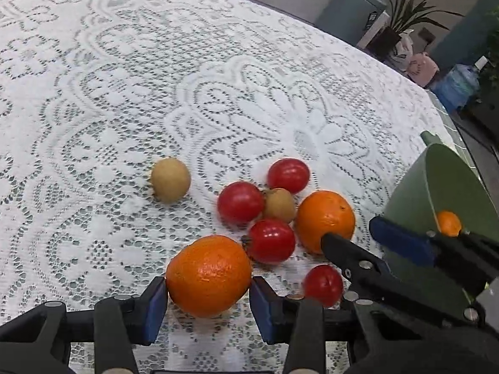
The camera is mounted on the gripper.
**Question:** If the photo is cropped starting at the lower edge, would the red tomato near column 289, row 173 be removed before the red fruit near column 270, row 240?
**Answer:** no

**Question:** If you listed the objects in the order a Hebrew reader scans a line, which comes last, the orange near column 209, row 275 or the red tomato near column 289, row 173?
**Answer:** the orange

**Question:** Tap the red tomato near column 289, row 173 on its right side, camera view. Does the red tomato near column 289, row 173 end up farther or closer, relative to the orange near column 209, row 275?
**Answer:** closer

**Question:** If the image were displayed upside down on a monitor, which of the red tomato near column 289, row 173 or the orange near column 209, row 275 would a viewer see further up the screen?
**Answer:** the orange

